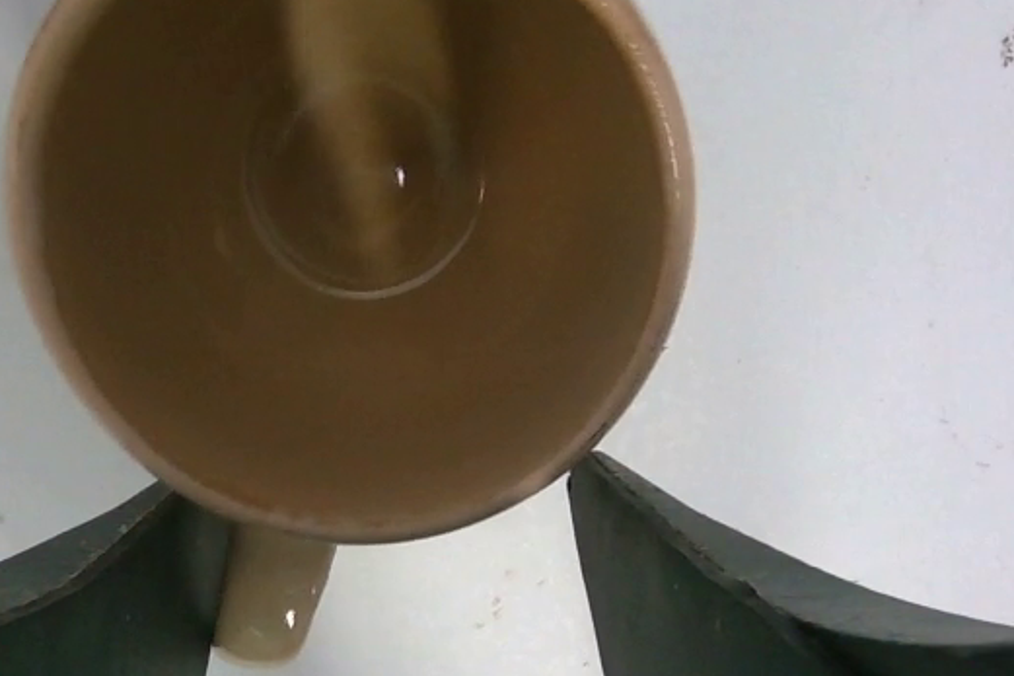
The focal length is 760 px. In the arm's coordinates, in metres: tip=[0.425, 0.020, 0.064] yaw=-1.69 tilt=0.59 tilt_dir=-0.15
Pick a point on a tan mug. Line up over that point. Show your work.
Tan mug: pixel (324, 378)
Where the gripper would land: (400, 394)
Gap right in the image ≈ -0.014 m
Gap up in the image ≈ 0.019 m
Image right, in the arm's axes = (cos(yaw), sin(yaw)) = (cos(-1.69), sin(-1.69)) = (-0.119, -0.993)
Image up, in the arm's axes = (-sin(yaw), cos(yaw)) = (0.993, -0.119)
Move = gap right · image right + gap up · image up = -0.014 · (-0.119, -0.993) + 0.019 · (0.993, -0.119) = (0.021, 0.012) m
Goal = tip + move = (0.425, 0.020) + (0.021, 0.012) = (0.446, 0.032) m
Length of the move = √(0.021² + 0.012²) = 0.024 m
Already lined up (within 0.02 m)? 0.024 ≥ 0.02, so no
